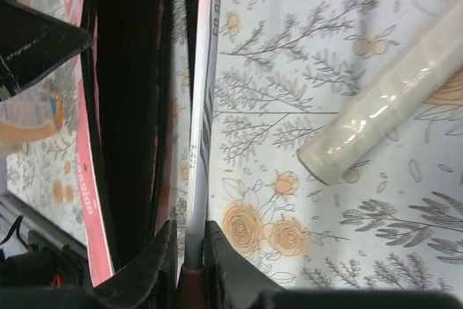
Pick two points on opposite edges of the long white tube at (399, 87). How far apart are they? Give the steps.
Actual size ≈ 2.6 cm
Opposite edges: (382, 69), (417, 107)
Apparent size = sqrt((417 - 382)^2 + (107 - 69)^2) = 52 px
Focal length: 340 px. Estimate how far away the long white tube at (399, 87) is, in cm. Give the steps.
Depth = focal length * actual size / apparent size = 340 * 2.6 / 52 = 17.0 cm
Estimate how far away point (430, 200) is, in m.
0.184
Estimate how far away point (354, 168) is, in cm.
21.1
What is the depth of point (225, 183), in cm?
28.6
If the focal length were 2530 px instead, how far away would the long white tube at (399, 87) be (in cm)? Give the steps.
Depth = focal length * actual size / apparent size = 2530 * 2.6 / 52 = 126.5 cm
